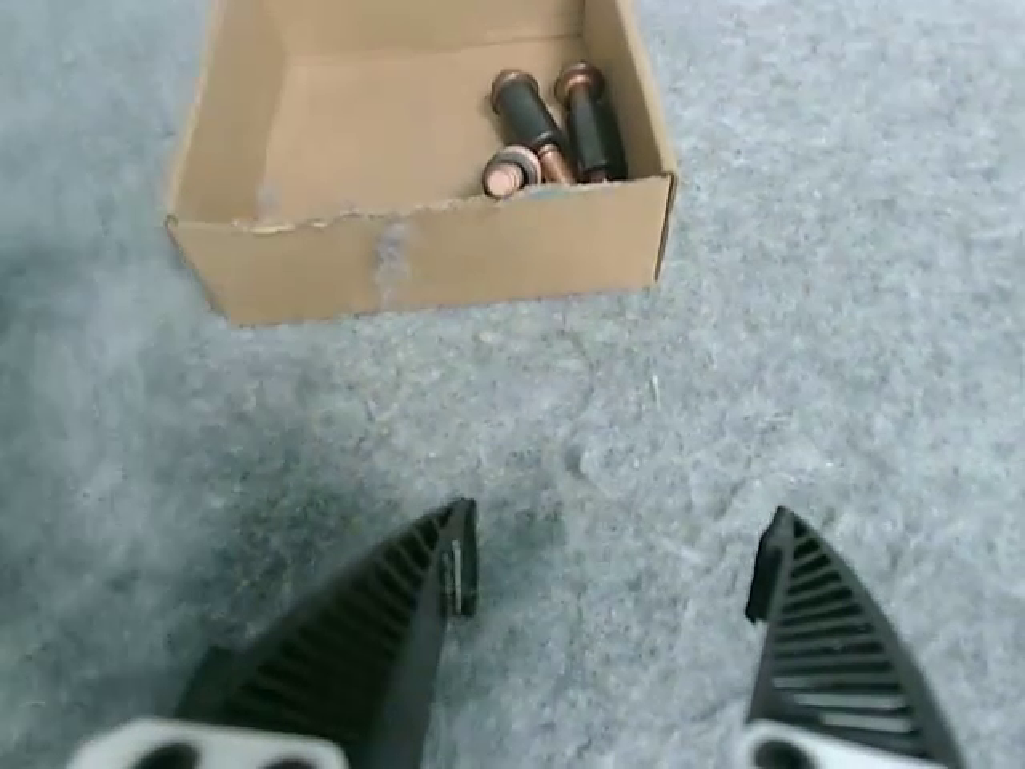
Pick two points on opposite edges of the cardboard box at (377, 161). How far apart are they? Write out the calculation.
Physical size ≈ 14.9 cm
Opposite edges: (178, 161), (673, 161)
Size in the image = 673 - 178 = 495 px
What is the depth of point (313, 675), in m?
0.09
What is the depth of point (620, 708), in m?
0.18
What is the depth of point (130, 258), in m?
0.27
